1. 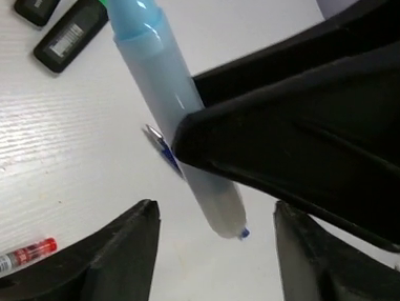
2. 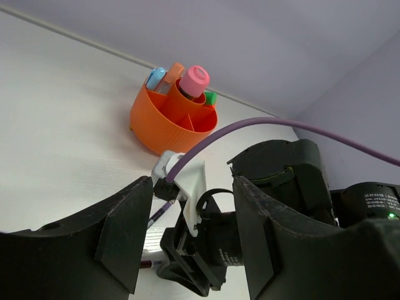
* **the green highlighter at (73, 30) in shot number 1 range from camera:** 314 millimeters
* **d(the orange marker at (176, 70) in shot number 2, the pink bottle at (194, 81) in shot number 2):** 51 millimeters
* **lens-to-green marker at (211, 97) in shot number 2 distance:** 457 millimeters
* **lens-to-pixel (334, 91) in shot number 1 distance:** 108 millimeters
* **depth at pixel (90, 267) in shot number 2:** 70 millimeters
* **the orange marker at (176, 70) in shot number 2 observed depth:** 426 millimeters
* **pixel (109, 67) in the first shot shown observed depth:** 342 millimeters
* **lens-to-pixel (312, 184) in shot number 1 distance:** 121 millimeters
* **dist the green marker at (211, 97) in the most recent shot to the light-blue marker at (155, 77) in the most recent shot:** 122 millimeters
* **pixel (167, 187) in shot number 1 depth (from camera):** 340 millimeters
